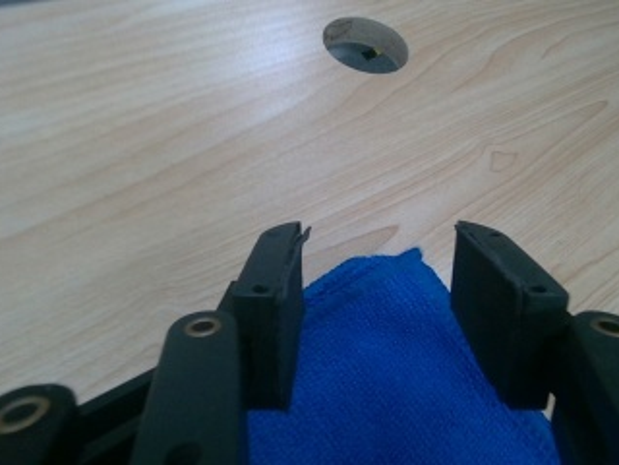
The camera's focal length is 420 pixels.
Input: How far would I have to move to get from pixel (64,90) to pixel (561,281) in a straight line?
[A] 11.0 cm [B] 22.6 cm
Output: [B] 22.6 cm
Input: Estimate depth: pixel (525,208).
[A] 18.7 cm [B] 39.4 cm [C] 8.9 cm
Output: [A] 18.7 cm
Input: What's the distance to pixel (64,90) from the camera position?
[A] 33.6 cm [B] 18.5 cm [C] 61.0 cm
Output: [B] 18.5 cm
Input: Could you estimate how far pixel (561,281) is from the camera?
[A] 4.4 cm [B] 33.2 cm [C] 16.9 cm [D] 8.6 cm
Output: [C] 16.9 cm
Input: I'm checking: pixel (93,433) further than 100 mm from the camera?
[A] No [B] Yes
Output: [A] No
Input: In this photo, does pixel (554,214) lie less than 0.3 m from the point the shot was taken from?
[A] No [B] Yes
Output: [B] Yes
